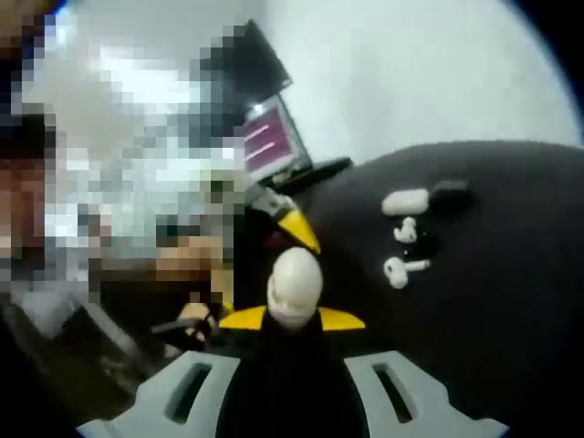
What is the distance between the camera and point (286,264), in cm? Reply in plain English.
In camera coordinates, point (286,264) has a depth of 11.2 centimetres.

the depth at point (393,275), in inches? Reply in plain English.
Point (393,275) appears at a camera distance of 4.4 inches.

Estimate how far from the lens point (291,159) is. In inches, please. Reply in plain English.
Seen from the camera, point (291,159) lies at a depth of 28.0 inches.

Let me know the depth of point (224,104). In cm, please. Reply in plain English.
The camera is separated from point (224,104) by 66.4 centimetres.

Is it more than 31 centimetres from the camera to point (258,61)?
yes

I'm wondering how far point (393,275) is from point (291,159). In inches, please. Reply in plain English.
Measured point to point, point (291,159) and point (393,275) are 26.0 inches apart.

